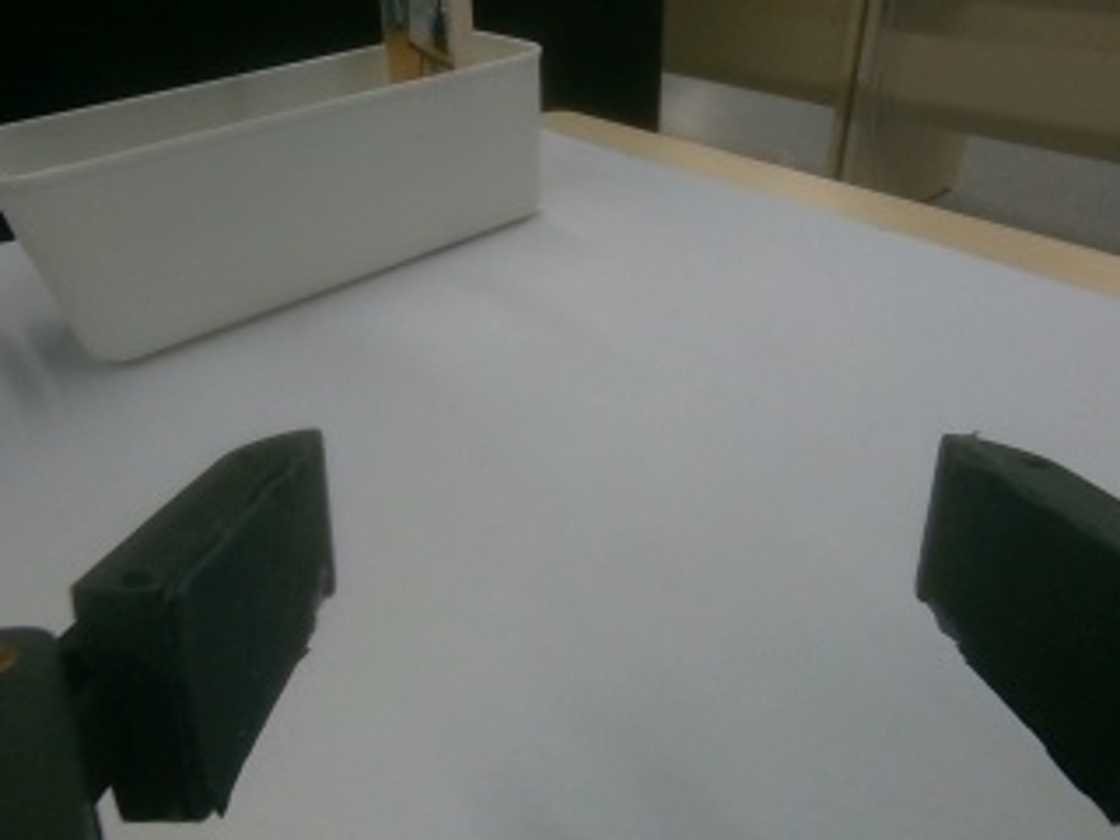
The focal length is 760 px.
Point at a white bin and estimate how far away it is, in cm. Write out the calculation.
Pixel: (208, 201)
Opposite edges: (27, 250), (537, 142)
Size in pixels = √((537 - 27)² + (250 - 142)²) = 521 px
True size ≈ 25.8 cm
Depth = focal length × true size / size in pixels = 760 × 25.8 / 521 = 37.6 cm
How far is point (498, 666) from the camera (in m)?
0.218
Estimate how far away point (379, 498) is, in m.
0.277
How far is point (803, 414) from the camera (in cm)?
30.0
